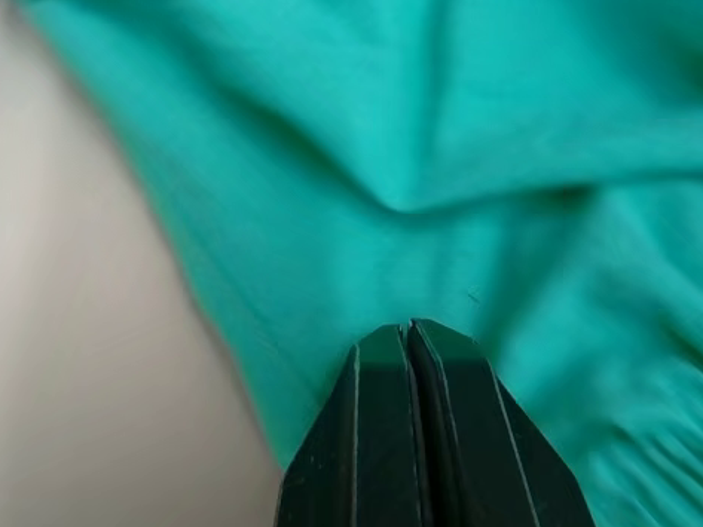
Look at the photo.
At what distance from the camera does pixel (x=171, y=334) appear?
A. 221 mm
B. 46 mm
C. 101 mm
C
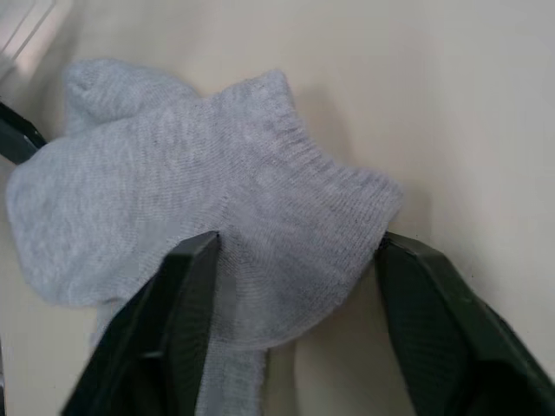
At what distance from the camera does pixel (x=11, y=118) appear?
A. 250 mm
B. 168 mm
B
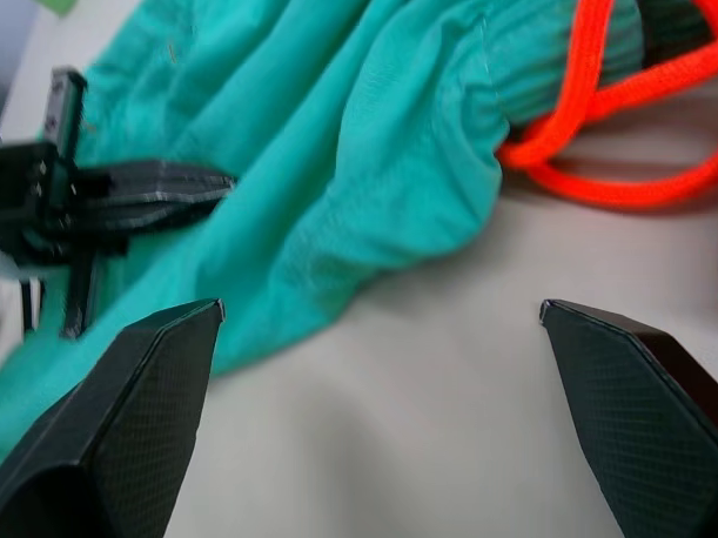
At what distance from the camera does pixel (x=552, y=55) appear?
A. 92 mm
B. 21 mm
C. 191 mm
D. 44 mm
A
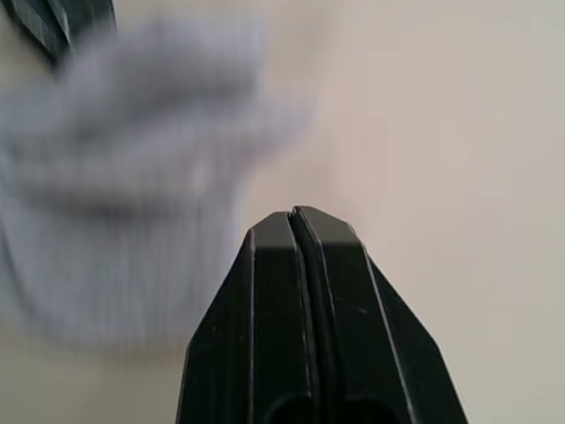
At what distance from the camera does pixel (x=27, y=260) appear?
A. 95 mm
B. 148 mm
B
